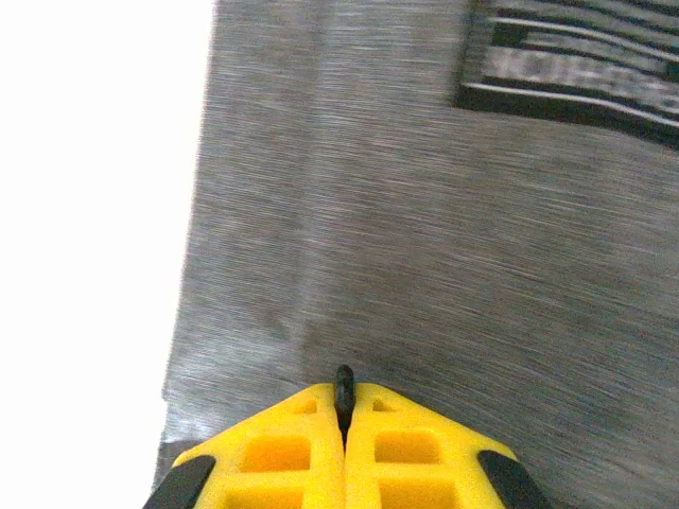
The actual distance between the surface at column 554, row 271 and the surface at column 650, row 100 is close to 0.040 metres.
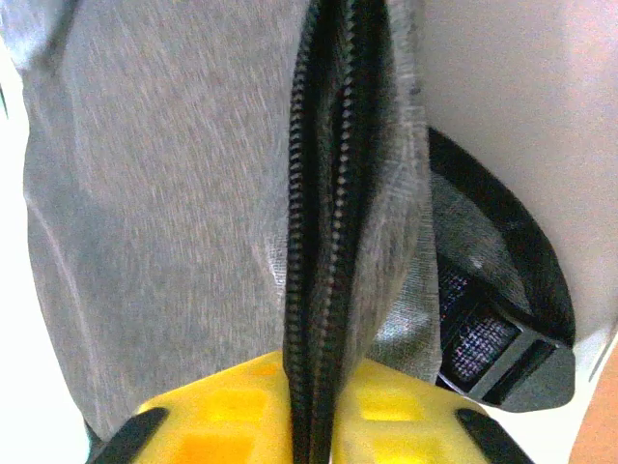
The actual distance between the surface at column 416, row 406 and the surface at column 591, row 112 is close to 0.078 metres.
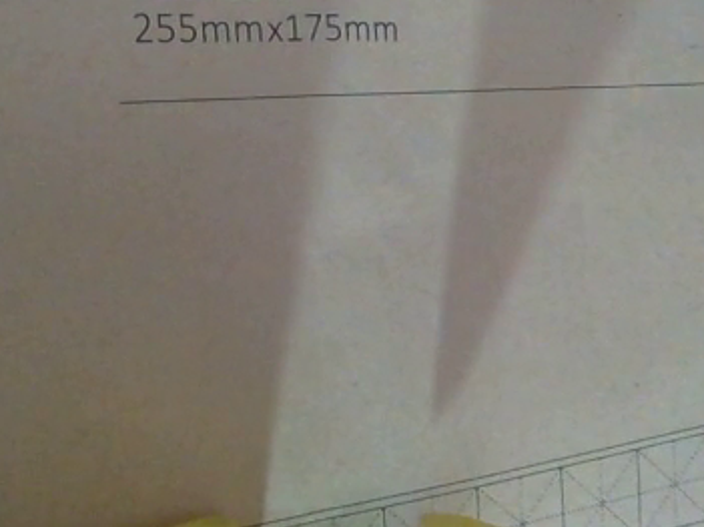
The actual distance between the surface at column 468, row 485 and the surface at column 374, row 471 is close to 0.014 metres.
